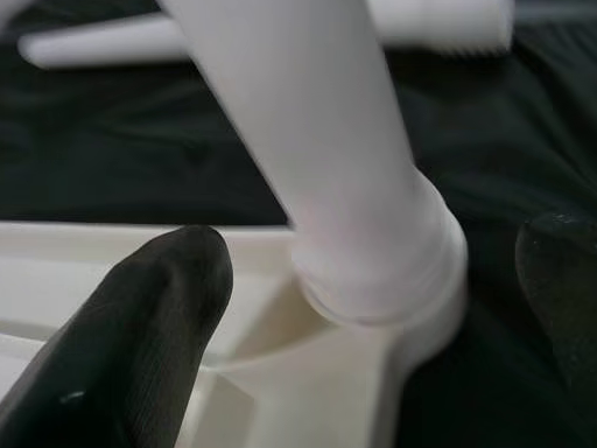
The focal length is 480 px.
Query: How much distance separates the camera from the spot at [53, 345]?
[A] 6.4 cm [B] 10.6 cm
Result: A
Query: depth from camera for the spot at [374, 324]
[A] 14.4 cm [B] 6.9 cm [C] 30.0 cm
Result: A
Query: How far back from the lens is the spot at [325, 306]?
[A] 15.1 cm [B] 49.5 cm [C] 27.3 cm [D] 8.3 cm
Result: A
